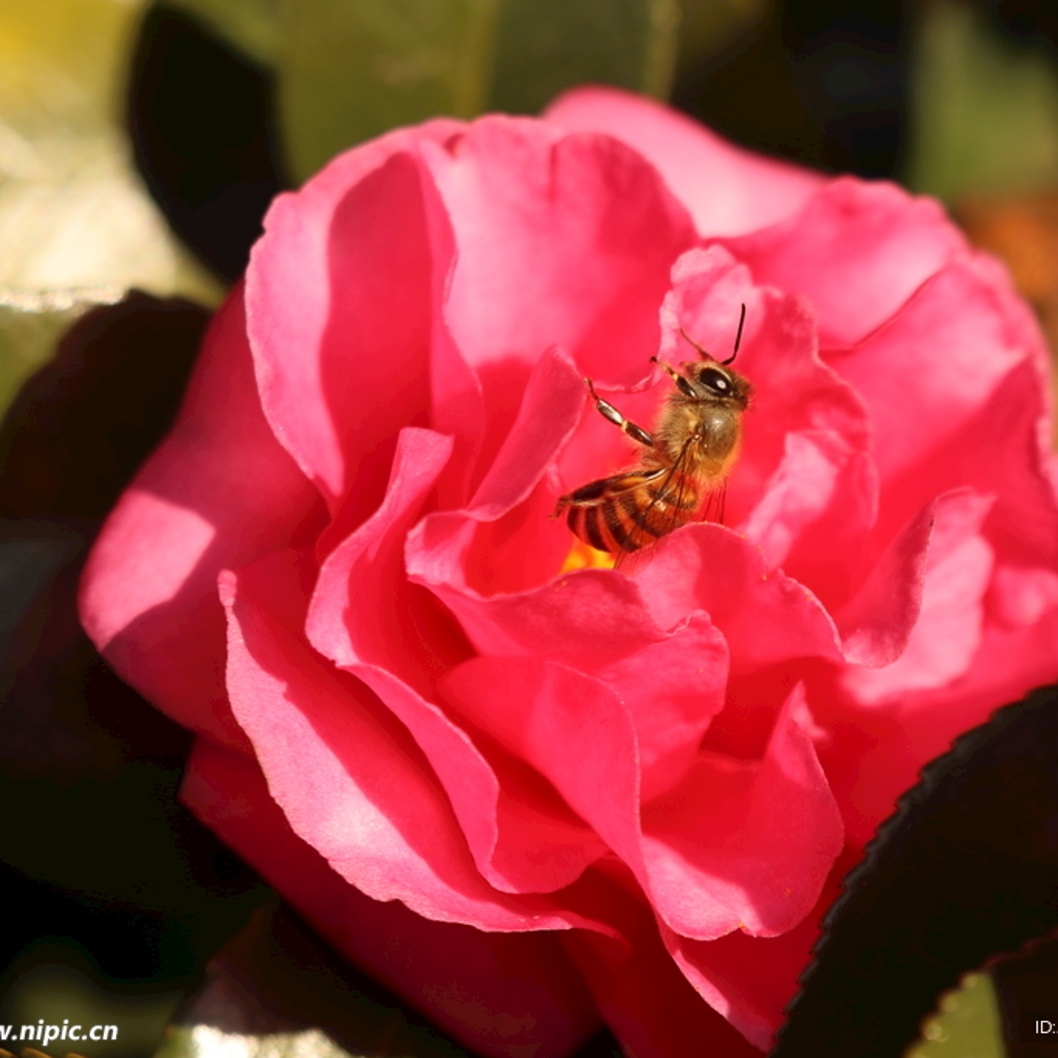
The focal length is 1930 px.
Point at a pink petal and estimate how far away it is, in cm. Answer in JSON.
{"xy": [411, 671], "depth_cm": 11.1}
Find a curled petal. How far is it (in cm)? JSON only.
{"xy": [195, 536], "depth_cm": 11.2}
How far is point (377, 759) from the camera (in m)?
0.11
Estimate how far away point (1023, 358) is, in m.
0.12
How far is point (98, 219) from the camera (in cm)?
14.5
